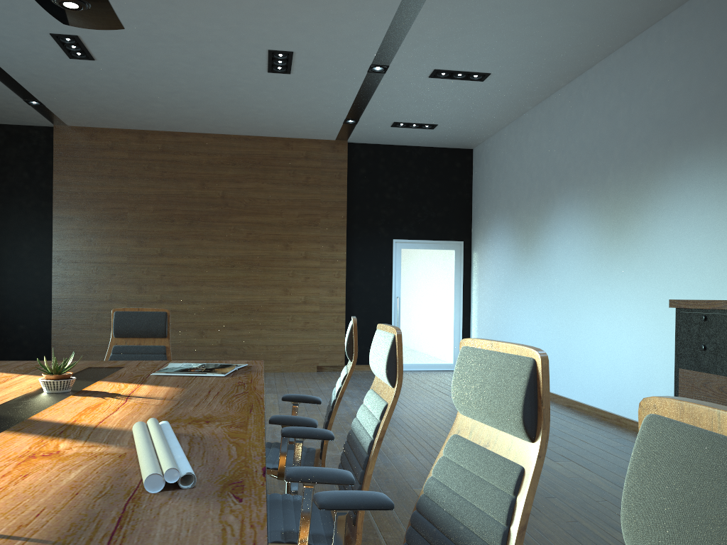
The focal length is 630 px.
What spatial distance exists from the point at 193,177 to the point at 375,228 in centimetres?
296

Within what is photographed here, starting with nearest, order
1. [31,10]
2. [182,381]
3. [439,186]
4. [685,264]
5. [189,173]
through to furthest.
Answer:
[182,381], [685,264], [31,10], [189,173], [439,186]

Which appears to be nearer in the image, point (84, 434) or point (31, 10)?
point (84, 434)

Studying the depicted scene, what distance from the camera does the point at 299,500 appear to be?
2.47 meters

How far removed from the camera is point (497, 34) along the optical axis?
5.93m

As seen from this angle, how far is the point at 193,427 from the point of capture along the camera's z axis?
6.64 ft

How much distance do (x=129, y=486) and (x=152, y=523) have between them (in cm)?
26

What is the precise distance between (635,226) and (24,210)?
27.6ft

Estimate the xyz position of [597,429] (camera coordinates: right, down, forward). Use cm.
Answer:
(220, 121, 592)

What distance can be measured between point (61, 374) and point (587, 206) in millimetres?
5684

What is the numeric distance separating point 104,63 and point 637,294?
600cm

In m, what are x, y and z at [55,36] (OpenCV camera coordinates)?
(-2.99, -2.58, 6.11)

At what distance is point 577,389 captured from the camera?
22.8ft

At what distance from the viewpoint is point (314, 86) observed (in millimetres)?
7474

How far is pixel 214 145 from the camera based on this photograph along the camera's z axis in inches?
384

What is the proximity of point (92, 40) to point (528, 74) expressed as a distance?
180 inches

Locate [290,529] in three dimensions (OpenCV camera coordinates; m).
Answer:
(-0.25, 0.78, 2.16)

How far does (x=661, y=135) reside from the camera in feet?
18.2

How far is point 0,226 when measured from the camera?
937cm

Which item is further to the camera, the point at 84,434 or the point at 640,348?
the point at 640,348

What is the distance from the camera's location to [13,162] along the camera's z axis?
9389 millimetres

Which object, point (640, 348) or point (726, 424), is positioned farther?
point (640, 348)

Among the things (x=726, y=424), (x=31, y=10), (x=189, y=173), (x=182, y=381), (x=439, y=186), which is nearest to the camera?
(x=726, y=424)
